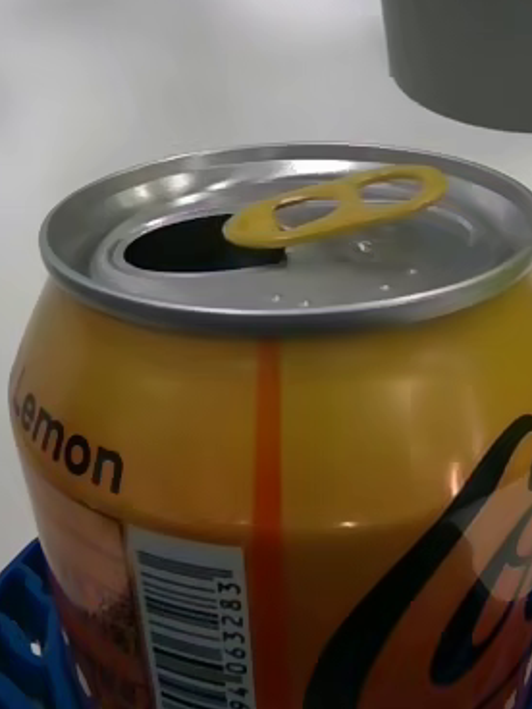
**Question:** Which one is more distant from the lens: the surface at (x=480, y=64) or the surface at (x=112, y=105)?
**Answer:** surface at (x=112, y=105)

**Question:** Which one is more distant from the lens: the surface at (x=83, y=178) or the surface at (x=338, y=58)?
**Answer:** surface at (x=338, y=58)

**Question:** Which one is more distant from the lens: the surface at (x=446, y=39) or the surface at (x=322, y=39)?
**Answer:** surface at (x=322, y=39)

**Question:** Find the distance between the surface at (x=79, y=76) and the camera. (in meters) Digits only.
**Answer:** 0.457

